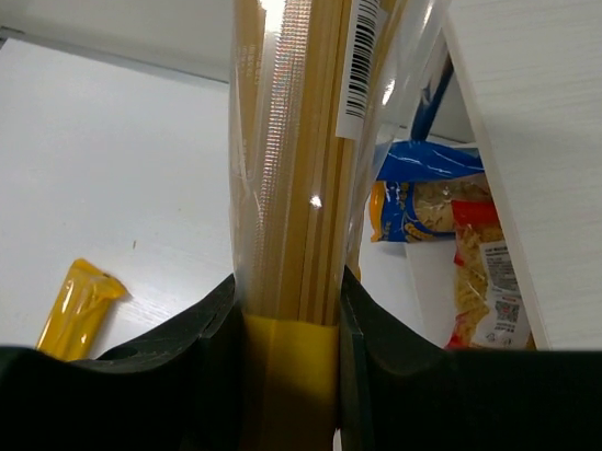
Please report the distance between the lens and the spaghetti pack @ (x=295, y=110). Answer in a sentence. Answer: I'd estimate 4.3 inches.
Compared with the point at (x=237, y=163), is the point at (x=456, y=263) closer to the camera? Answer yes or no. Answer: No
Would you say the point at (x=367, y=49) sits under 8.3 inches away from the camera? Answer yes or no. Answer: Yes
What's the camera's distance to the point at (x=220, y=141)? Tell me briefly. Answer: Looks like 26.7 inches.
